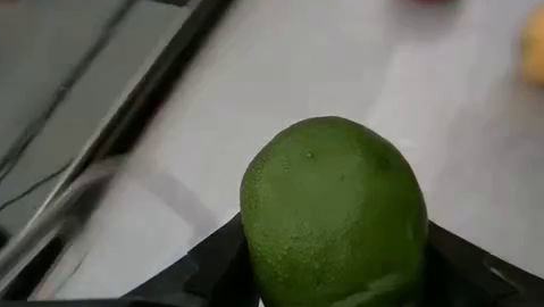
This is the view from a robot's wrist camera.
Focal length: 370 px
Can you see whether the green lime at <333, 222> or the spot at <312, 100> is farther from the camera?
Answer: The spot at <312, 100>.
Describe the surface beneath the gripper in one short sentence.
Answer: It is a plain, pale whitish surface.
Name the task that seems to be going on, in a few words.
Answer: Picking up a green fruit
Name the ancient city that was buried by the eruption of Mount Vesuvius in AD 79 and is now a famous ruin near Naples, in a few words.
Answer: Pompeii
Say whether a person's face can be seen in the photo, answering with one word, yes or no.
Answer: No
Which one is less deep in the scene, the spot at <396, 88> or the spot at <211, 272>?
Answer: The spot at <211, 272>.
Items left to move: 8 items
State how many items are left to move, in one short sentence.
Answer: There are 8 items left to move.
